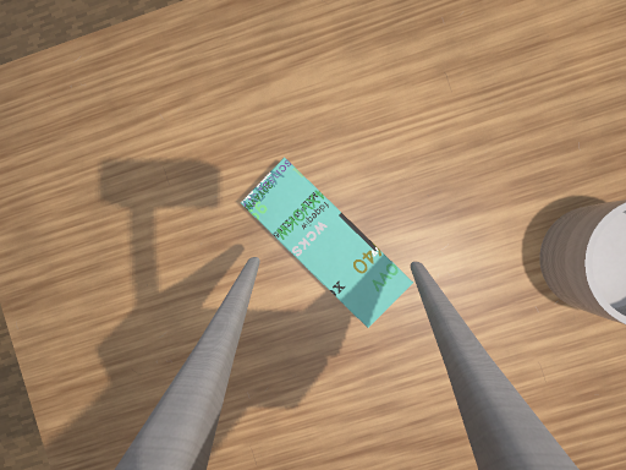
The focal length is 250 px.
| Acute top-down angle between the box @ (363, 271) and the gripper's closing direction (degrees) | 43 |
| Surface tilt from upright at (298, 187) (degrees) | 90 |
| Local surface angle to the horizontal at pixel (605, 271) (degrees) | 0 |
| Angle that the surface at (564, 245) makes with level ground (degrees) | 87 |
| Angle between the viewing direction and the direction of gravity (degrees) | 2 |
